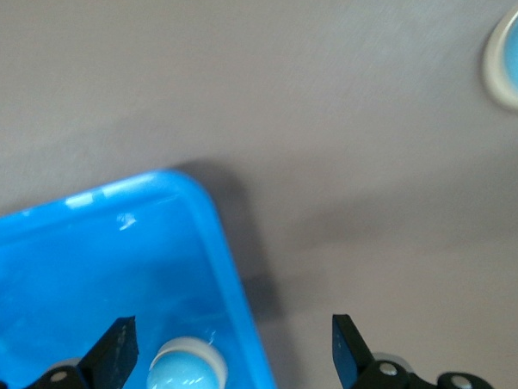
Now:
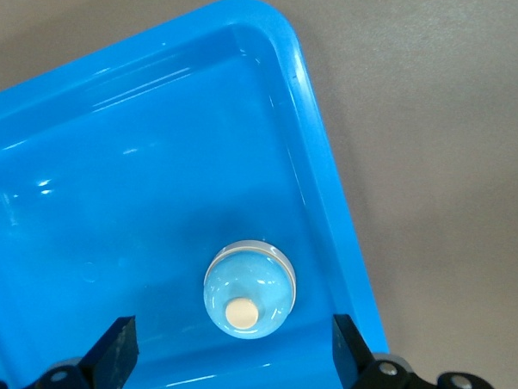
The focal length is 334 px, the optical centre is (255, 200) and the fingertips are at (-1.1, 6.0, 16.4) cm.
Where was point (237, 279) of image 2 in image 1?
[171, 381]
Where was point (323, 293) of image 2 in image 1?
[247, 378]
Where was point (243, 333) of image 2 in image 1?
out of view
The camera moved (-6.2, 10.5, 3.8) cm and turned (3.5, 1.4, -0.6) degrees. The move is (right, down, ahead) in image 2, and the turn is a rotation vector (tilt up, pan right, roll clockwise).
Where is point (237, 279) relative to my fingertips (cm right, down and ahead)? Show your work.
Same point in image 1: (171, 381)
Lens distortion: small
Without the rotation = (171, 381) rotated by (-3.5, -1.4, 0.6) degrees = (157, 409)
Shift in y = 409 - 279 = 130 px
Pixels from centre = 409 - 200 = 209 px
Depth = (focal length * move down - pixels from centre * move ahead) / shift = (334 * 10.5 - 209 * 3.8) / 130 = (3507 - 794.2) / 130 = 2712.8 / 130 = 20.9 cm
Right of the camera = (x - centre x) * depth / focal length = (237 - 255) * 20.9 / 334 = -1.1 cm
Down from the camera = (y - centre y) * depth / focal length = (279 - 200) * 20.9 / 334 = 4.9 cm
From the fingertips = (right, down, depth) - fingertips = (-1.1, 4.9, 20.9) - (-1.1, 6.0, 16.4) = (0.0, -1.1, 4.5) cm
Is that point where the fingertips would close? no
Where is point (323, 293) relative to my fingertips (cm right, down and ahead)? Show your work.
Same point in image 1: (247, 378)
Lens distortion: small
Without the rotation = (247, 378) rotated by (-3.5, -1.4, 0.6) degrees = (236, 405)
Shift in y = 405 - 293 = 112 px
Pixels from centre = 405 - 200 = 205 px
Depth = (focal length * move down - pixels from centre * move ahead) / shift = (334 * 10.5 - 205 * 3.8) / 112 = (3507 - 779) / 112 = 2728 / 112 = 24.4 cm
Right of the camera = (x - centre x) * depth / focal length = (323 - 255) * 24.4 / 334 = 5.0 cm
Down from the camera = (y - centre y) * depth / focal length = (293 - 200) * 24.4 / 334 = 6.8 cm
From the fingertips = (right, down, depth) - fingertips = (5.0, 6.8, 24.4) - (-1.1, 6.0, 16.4) = (6.1, 0.8, 8.0) cm
Is that point where the fingertips would close? no
